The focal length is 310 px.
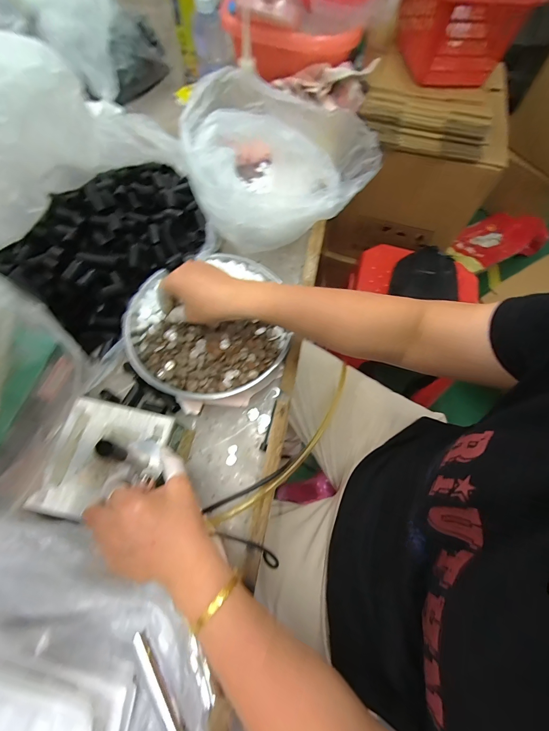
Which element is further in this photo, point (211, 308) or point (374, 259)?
point (374, 259)

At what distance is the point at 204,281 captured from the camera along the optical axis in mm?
351

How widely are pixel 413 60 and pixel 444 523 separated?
890 millimetres

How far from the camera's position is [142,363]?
0.423 m

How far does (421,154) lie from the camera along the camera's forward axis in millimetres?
645

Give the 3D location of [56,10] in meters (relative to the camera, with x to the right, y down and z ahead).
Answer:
(-0.390, -0.637, 0.563)

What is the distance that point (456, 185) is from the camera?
0.693 meters

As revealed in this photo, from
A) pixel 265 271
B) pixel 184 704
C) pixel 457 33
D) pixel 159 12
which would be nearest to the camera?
pixel 184 704

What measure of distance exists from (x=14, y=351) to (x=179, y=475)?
0.661 feet

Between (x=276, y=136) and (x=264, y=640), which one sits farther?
(x=276, y=136)

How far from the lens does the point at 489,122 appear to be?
1.963 feet

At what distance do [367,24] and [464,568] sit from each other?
0.853 m

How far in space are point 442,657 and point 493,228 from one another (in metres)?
1.593

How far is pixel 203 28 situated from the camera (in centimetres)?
57.0

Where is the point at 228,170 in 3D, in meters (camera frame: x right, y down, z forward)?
(-0.066, -0.280, 0.452)

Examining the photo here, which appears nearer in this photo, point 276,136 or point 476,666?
point 476,666

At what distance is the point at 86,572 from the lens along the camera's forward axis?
314 millimetres

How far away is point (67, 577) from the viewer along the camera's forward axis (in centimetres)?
30.5

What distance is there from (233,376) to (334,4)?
0.663 m

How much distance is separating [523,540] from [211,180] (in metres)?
0.508

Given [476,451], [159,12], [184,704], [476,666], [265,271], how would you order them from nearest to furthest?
1. [476,666]
2. [476,451]
3. [184,704]
4. [265,271]
5. [159,12]

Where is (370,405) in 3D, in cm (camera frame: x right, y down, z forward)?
(15.8, 6.6, 51.8)

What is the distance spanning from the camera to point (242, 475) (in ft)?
1.294
